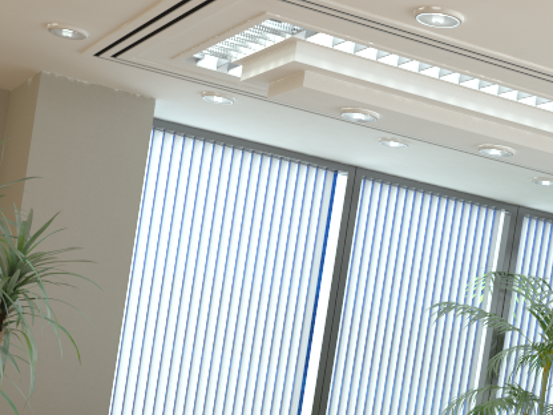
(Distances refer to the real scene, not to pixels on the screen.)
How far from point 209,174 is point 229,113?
1.00 metres

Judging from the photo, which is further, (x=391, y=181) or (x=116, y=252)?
(x=391, y=181)

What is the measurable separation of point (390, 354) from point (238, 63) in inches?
148

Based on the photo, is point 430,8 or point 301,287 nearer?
point 430,8

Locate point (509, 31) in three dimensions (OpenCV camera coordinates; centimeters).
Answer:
(106, -78, 546)

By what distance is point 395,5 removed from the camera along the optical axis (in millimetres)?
5368

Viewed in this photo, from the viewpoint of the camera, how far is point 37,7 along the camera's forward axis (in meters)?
6.35

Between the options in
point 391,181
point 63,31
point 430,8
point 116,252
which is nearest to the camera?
point 430,8

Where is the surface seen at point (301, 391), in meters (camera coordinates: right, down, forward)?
(0.20, 1.49, 9.41)

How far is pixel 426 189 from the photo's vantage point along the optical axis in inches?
387

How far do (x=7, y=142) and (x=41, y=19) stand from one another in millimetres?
2135

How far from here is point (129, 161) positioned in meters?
8.08

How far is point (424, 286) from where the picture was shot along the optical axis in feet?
32.5

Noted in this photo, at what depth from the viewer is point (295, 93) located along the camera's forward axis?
6.53 m

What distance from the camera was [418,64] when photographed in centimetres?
642

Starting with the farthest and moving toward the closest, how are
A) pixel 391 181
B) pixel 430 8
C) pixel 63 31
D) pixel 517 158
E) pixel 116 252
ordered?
pixel 391 181 > pixel 116 252 > pixel 517 158 > pixel 63 31 > pixel 430 8

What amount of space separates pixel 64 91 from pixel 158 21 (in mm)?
1913

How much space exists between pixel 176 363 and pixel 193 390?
256mm

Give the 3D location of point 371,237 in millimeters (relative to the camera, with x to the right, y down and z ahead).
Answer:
(785, 251, 9715)

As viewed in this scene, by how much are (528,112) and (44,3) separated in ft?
8.91

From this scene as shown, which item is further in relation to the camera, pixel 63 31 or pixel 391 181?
pixel 391 181

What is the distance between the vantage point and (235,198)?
927 cm

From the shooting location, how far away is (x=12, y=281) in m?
3.88
